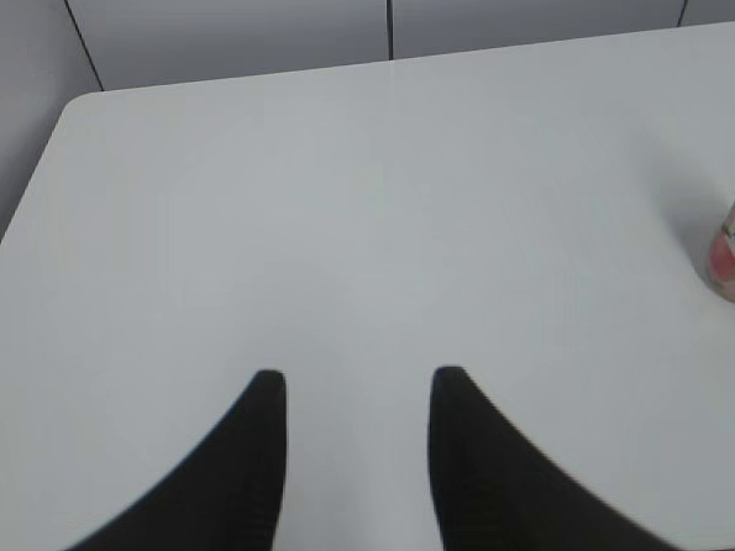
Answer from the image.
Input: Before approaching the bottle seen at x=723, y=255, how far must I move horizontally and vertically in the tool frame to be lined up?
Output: 26.7 cm right and 9.5 cm down
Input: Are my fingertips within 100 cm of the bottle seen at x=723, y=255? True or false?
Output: true
